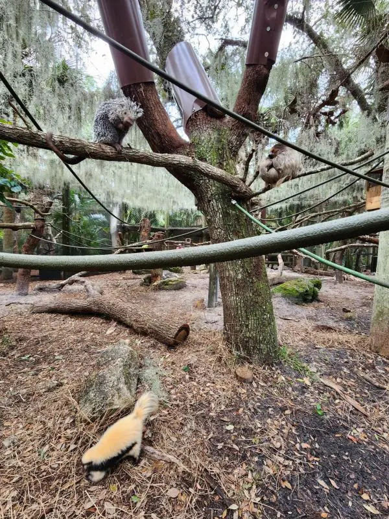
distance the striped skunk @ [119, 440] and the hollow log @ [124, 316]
1.43 m
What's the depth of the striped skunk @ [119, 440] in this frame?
1.22 m
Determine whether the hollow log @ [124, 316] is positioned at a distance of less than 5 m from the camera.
yes
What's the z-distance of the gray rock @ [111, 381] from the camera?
1.50 m
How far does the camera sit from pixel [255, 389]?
1.66 m
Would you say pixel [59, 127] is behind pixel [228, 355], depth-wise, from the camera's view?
yes
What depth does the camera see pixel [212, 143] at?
1.90 m
